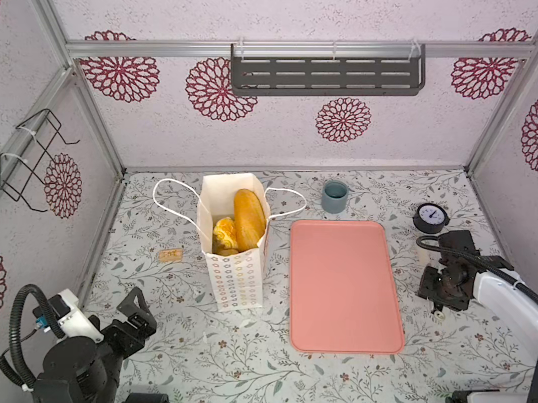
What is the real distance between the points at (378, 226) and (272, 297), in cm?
37.3
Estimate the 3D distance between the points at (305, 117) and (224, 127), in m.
0.253
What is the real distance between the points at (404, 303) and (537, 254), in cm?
39.4
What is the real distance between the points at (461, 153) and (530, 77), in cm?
30.8
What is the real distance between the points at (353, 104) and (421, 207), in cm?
36.4
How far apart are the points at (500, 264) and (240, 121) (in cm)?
79.8
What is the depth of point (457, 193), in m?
1.178
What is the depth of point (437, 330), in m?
0.895
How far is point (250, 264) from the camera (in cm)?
76.3
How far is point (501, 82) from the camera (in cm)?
105.0
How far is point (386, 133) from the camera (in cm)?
118.2
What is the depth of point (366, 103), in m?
1.109
